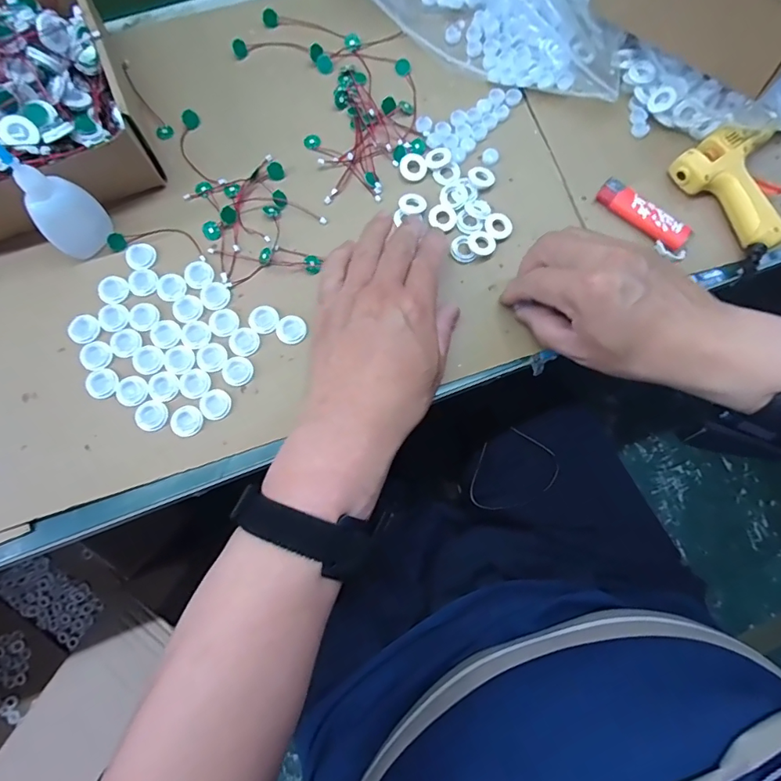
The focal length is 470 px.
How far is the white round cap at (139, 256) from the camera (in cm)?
37.8
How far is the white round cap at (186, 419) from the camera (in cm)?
34.8
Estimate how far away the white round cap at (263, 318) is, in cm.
36.9
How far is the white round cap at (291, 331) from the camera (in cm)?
36.7
